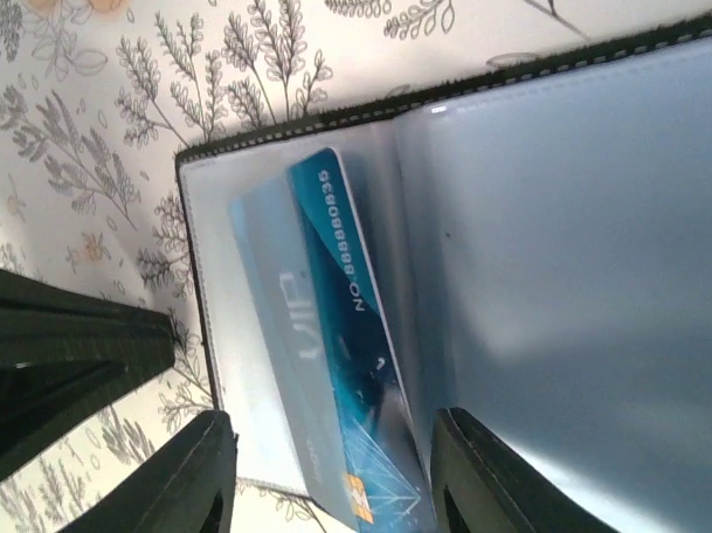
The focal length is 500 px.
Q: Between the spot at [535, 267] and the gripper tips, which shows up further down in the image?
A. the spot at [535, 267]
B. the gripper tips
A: B. the gripper tips
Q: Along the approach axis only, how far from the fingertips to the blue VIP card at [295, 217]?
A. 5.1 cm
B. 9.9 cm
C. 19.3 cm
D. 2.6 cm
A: D. 2.6 cm
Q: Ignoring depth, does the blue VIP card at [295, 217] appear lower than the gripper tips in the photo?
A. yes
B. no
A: B. no
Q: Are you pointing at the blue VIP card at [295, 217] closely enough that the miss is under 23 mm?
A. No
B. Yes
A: A. No
